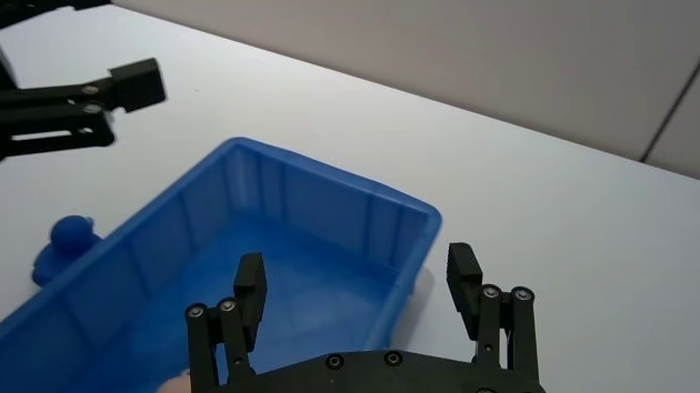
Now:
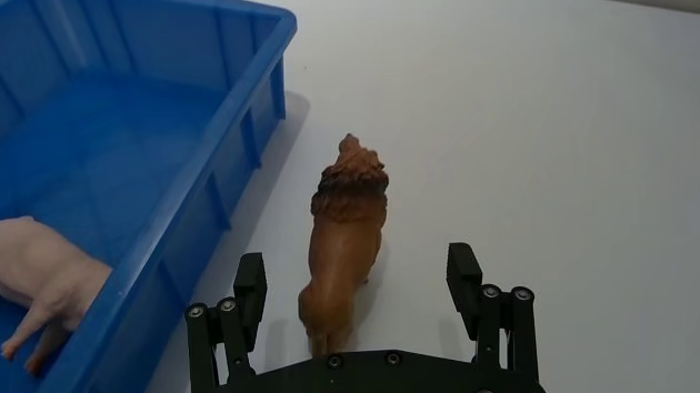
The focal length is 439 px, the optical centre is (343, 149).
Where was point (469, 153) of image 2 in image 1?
[592, 367]
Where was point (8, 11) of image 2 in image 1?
[207, 174]
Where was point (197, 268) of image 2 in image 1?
out of view
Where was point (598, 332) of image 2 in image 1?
out of view
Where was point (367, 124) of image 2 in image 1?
hidden
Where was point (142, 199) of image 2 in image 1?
[286, 361]
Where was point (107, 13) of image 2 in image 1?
[277, 176]
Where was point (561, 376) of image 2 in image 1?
out of view
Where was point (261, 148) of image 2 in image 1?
[391, 325]
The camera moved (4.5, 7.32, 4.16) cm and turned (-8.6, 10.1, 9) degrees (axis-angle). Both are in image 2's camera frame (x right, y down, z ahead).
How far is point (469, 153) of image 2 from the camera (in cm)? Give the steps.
Match in image 1: (592, 367)
Lens distortion: small
With the camera's turn undone = (592, 367) rotated by (8.6, -10.1, -9) degrees = (510, 247)
Parallax in y = 247 - 153 = 94 px
Pixels from centre = 247 - 149 = 98 px
Depth = (focal length * move down - pixels from centre * move ahead) / parallax = (439 * 7.32 - 98 * 4.16) / 94 = (3213.48 - 407.68) / 94 = 2805.8 / 94 = 29.8 cm
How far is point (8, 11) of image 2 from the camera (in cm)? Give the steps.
Match in image 1: (207, 174)
Lens distortion: small
With the camera's turn undone = (207, 174) rotated by (8.6, -10.1, -9) degrees = (118, 136)
Parallax in y = 136 - 11 = 125 px
Pixels from centre = 136 - 149 = -13 px
Depth = (focal length * move down - pixels from centre * move ahead) / parallax = (439 * 7.32 - (-13) * 4.16) / 125 = (3213.48 - (-54.08)) / 125 = 3267.56 / 125 = 26.1 cm
